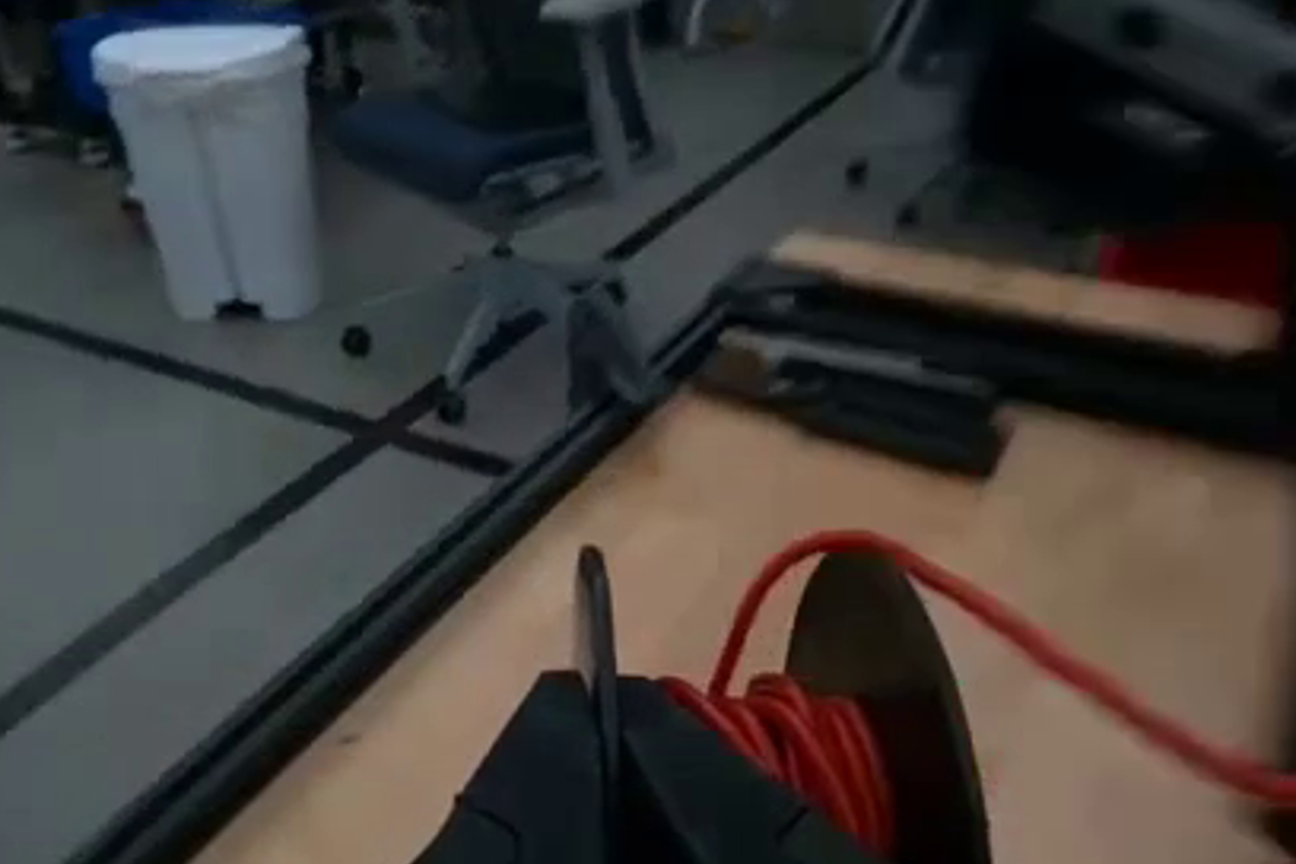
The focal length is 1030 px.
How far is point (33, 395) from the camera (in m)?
2.227
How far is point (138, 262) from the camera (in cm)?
281.1
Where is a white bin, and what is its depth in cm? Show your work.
Pixel: (201, 81)
Edge pixels: (135, 179), (309, 168)
Apparent size = √((309 - 135)² + (179 - 168)²) = 174 px
Physical size ≈ 39.0 cm
Distance from the camera = focal length × physical size / apparent size = 1030 × 39.0 / 174 = 230.9 cm
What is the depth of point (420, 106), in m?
2.074
